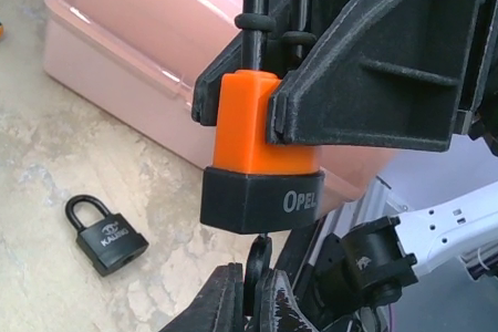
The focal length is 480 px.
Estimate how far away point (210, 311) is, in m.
0.10
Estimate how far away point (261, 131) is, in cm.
12.2
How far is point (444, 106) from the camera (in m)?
0.17
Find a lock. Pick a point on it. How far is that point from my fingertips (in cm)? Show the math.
Where the fingertips would meet: at (252, 278), depth ≈ 14.8 cm
Lock: at (113, 245), depth ≈ 47.5 cm
Forward = object depth − fingertip depth = 47.5 − 14.8 = 32.7 cm
Right of the fingertips ≈ -15.7 cm
Down from the fingertips ≈ 2.1 cm
Total distance = √(forward² + right² + down²) = √(32.7² + (-15.7)² + 2.1²) = 36.3 cm
